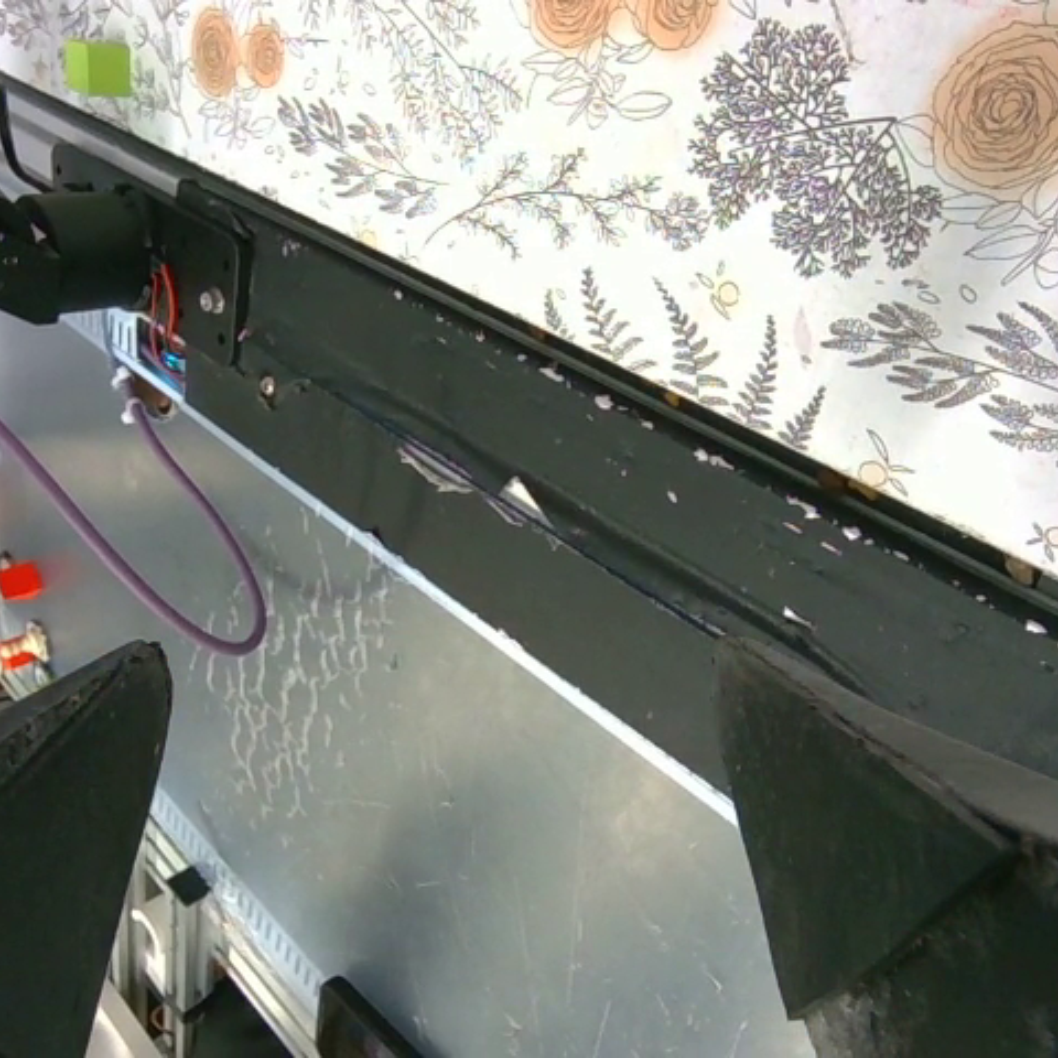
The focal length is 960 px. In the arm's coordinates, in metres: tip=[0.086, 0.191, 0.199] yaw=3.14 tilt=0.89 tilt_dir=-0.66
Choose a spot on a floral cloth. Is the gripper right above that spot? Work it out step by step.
Floral cloth: at (951, 230)
Where the gripper would land: (914, 422)
Offset right in the image: about 0.000 m
Offset up in the image: about 0.054 m
Image right, in the arm's axes = (cos(yaw), sin(yaw)) = (cos(3.14), sin(3.14)) = (-1.000, 0.002)
Image up, in the arm's axes = (-sin(yaw), cos(yaw)) = (-0.002, -1.000)
Move = offset right * image right + offset up * image up = 0.000 * (-1.000, 0.002) + 0.054 * (-0.002, -1.000) = (0.000, -0.054) m
Target = tip + move = (0.086, 0.191) + (0.000, -0.054) = (0.086, 0.137) m
Distance to move = sqrt(0.000^2 + (-0.054)^2) = 0.054 m
Lined up (within 0.02 m)? 0.054 >= 0.02, so no
